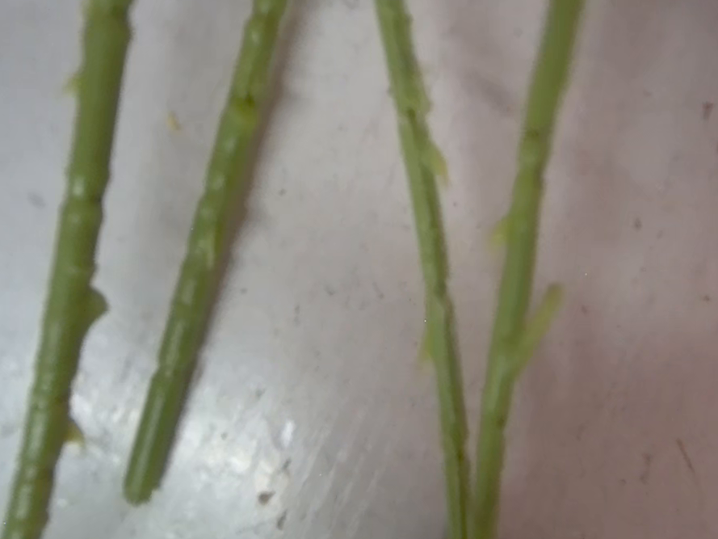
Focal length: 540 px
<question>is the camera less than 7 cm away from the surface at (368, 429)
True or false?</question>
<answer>False</answer>
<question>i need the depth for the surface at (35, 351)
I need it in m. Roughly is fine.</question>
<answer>0.10</answer>
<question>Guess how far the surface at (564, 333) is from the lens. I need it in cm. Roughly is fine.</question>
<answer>9</answer>
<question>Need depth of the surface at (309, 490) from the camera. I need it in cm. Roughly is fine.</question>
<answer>10</answer>
